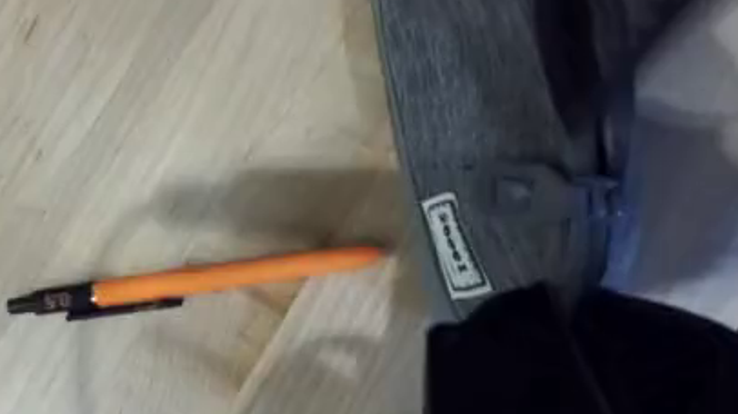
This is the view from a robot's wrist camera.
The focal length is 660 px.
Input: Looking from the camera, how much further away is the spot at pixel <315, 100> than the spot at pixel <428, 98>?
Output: Looks like 7.0 centimeters.
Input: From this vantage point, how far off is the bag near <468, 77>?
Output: Its depth is about 19.8 centimeters.
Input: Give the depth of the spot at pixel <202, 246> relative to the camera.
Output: Roughly 27.2 centimeters from the viewpoint.
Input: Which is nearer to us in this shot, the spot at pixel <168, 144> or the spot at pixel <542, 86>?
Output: The spot at pixel <542, 86> is closer.
